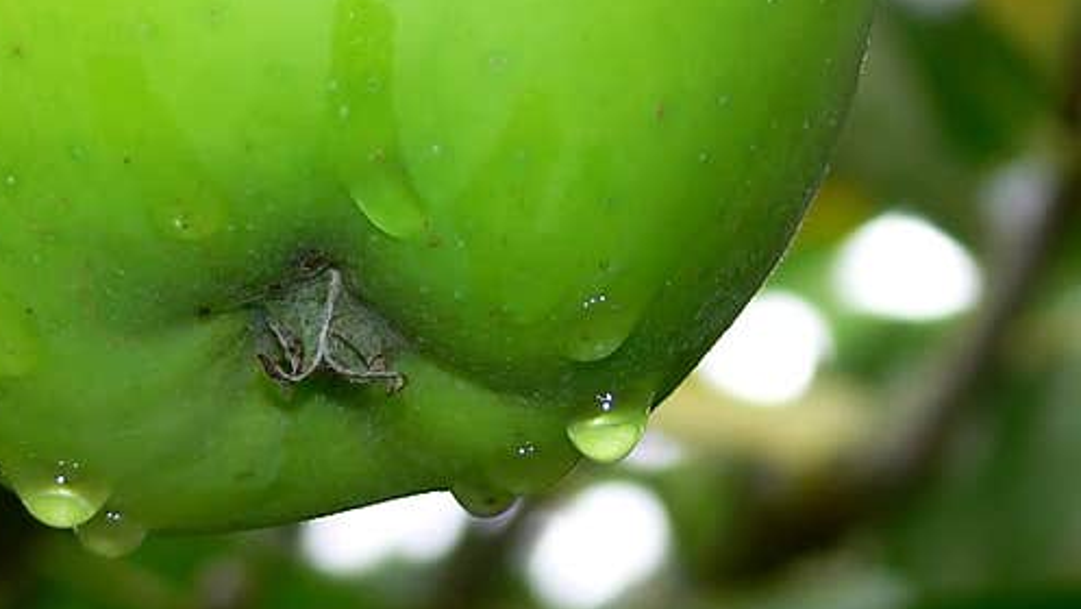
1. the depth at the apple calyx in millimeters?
238mm
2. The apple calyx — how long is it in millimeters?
10mm
